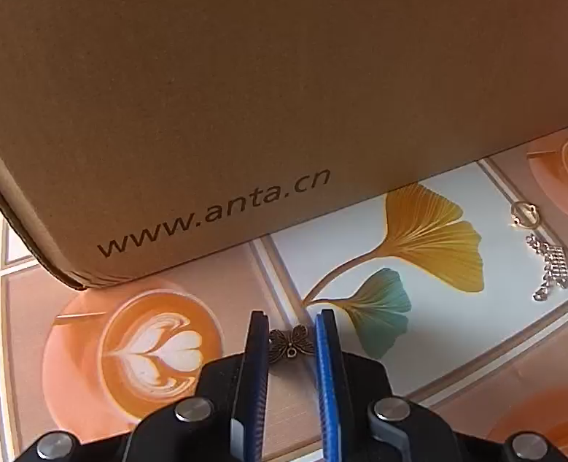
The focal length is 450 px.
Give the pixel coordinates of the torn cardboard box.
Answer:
(290,80)

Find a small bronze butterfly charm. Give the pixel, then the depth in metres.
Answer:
[292, 344], 0.131 metres

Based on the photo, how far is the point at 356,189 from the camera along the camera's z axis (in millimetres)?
157

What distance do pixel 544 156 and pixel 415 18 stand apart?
4.44 inches

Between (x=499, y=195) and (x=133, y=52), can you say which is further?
(x=499, y=195)

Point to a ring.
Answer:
(523, 213)

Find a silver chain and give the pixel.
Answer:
(549, 266)

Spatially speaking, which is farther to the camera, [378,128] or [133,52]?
[378,128]

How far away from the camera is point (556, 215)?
157 mm

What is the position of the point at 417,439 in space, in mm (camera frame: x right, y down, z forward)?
(23, 37, 71)

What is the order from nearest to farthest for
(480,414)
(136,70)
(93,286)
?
(136,70) → (480,414) → (93,286)

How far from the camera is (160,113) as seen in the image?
3.96 inches

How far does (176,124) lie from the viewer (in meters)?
0.105

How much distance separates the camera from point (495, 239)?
0.495 feet

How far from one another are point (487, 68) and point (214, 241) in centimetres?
10.9

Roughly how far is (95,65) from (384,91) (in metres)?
0.080

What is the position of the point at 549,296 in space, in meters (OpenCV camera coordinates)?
(0.092, 0.023, 0.135)

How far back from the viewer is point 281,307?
0.139 m

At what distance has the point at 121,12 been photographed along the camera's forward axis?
7.7 centimetres

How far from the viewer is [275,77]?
0.346ft

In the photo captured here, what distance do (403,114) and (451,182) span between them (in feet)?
0.157
